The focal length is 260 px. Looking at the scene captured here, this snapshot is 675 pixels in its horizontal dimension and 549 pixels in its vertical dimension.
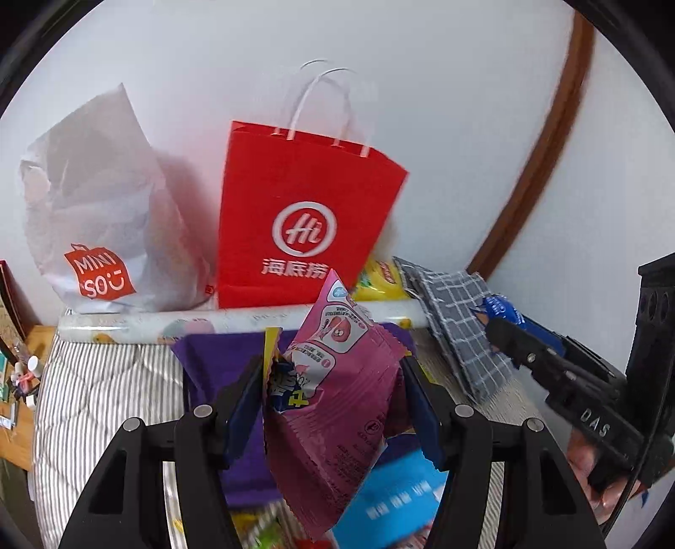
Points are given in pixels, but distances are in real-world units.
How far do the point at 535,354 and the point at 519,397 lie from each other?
46.8 centimetres

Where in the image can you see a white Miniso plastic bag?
(101,219)

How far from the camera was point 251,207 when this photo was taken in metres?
0.292

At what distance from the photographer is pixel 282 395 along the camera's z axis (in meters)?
0.092

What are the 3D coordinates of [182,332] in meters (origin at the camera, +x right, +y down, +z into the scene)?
(-0.194, 0.050, 0.293)

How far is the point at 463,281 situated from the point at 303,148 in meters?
0.505

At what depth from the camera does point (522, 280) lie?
0.572m

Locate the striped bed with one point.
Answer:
(97, 401)

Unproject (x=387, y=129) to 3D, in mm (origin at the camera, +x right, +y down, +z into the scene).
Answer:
(91, -271, 362)

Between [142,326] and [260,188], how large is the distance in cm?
23.4

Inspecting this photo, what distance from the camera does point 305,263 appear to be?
37.5cm

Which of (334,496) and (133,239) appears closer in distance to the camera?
(334,496)

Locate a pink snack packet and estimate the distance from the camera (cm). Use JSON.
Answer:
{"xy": [337, 401], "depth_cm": 8.5}

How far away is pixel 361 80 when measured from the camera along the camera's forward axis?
0.289 meters

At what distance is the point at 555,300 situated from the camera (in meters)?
0.474

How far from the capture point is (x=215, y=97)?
250 mm

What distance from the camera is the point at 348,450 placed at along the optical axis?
0.083 m

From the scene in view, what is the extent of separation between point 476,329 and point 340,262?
35.0 centimetres

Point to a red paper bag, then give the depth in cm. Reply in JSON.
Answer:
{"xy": [304, 219], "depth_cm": 32.6}

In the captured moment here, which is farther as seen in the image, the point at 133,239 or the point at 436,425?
the point at 133,239

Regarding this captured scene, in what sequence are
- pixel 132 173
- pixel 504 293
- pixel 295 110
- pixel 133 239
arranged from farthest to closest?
pixel 504 293
pixel 295 110
pixel 133 239
pixel 132 173
